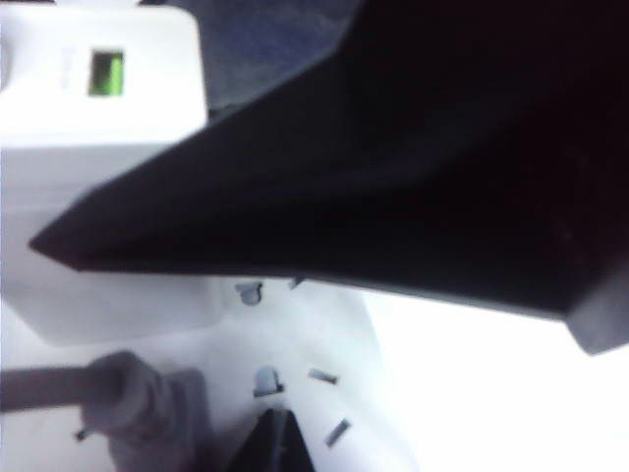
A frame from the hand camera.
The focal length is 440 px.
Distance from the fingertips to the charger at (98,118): 68 millimetres.
